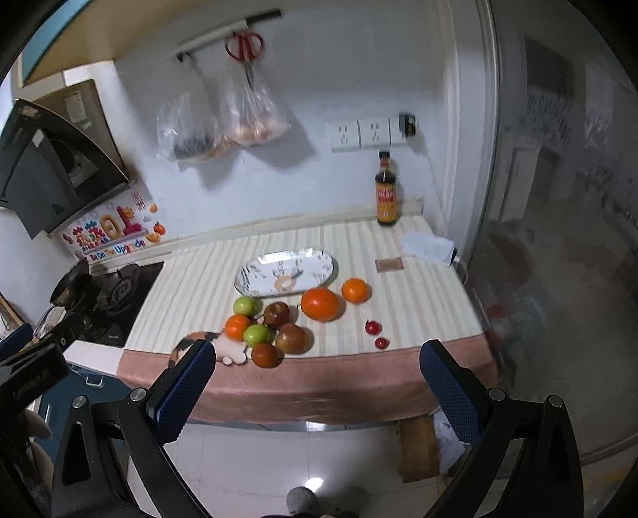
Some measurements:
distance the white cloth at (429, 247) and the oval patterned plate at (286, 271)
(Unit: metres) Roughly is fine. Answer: 0.41 m
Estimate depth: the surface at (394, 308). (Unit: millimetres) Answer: 551 mm
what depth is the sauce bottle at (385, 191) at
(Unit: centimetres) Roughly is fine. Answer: 68 cm
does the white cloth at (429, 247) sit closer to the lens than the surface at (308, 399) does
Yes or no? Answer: no
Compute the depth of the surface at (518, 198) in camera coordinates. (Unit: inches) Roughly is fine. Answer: 17 in
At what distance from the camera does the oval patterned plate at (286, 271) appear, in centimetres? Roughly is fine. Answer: 69 cm
